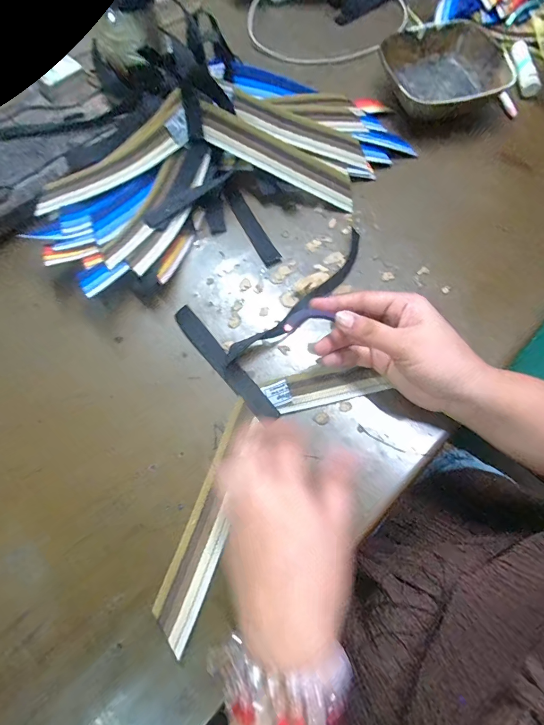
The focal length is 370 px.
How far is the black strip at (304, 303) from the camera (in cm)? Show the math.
Edges: (225, 366), (359, 236)
Real size ~ 17.5 cm
Size in pixels = sqrt((359 - 225)**2 + (366 - 236)**2) = 187 px
Distance from the camera = focal length * real size / size in pixels = 370 * 17.5 / 187 = 34.6 cm
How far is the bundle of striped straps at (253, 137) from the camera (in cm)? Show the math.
Edges: (89, 296), (339, 97)
Real size ~ 30.9 cm
Size in pixels = sqrt((339 - 89)**2 + (296 - 97)**2) = 320 px
Distance from the camera = focal length * real size / size in pixels = 370 * 30.9 / 320 = 35.7 cm
